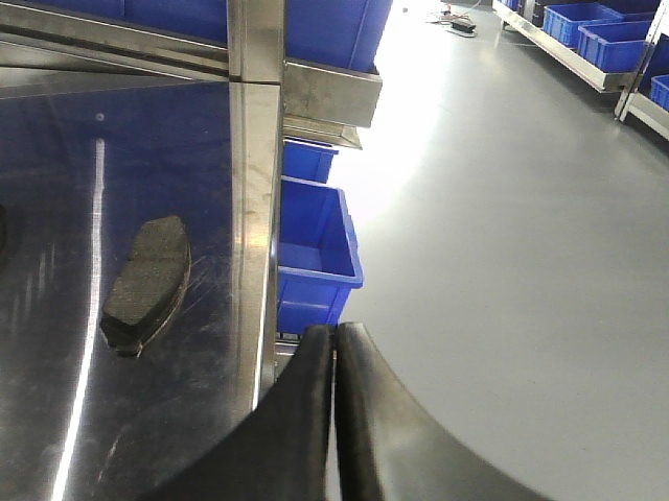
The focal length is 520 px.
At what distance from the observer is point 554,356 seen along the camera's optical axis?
1.471 meters

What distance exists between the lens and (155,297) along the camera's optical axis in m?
0.287

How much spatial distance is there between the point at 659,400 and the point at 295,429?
1.618m

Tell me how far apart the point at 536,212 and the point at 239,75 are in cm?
174.5

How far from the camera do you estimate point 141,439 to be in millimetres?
235

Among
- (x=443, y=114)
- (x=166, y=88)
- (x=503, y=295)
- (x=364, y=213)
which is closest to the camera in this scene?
(x=166, y=88)

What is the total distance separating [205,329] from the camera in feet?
0.954

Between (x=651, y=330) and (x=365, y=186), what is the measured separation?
3.673 feet

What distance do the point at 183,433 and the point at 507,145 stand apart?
8.362ft

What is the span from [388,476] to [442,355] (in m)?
1.439

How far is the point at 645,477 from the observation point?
1197 millimetres

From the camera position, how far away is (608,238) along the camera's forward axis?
1.981 meters

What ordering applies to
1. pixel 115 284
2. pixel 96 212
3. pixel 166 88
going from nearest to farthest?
pixel 115 284, pixel 96 212, pixel 166 88

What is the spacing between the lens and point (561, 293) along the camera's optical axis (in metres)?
1.694

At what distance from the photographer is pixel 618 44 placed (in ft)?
9.546

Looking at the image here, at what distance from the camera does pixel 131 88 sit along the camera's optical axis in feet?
1.839

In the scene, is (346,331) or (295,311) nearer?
(346,331)

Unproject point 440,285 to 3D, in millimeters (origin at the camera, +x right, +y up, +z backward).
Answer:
(347, -164, -1677)

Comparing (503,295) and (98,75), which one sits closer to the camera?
(98,75)

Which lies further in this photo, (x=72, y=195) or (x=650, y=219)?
(x=650, y=219)

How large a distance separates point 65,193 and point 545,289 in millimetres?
1608

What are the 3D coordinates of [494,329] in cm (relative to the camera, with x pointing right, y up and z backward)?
(47.8, -28.0, -153.8)

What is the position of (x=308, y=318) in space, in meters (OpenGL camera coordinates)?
(-0.052, -0.177, -1.085)
